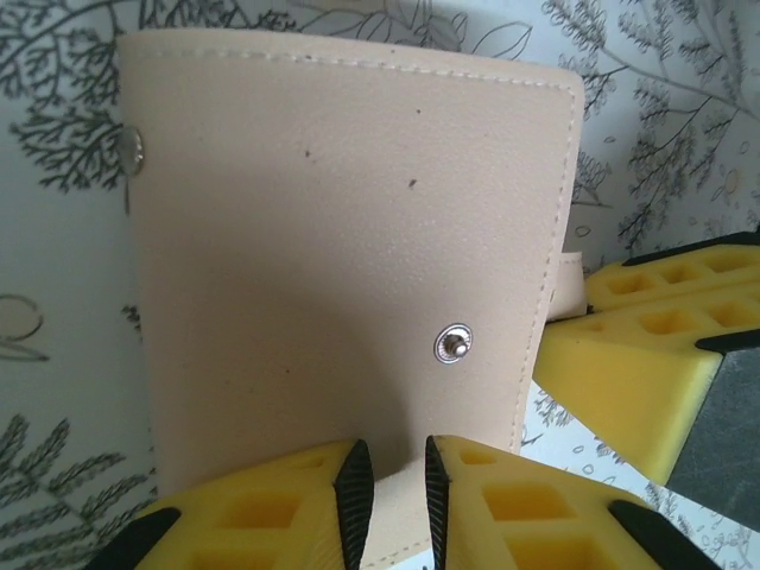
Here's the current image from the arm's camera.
Q1. How far off is the metal snap stud at (455,339) from the fingertips in each gripper direction? Measure in inches.
A1. 0.5 inches to the right, 0.9 inches up, 0.4 inches forward.

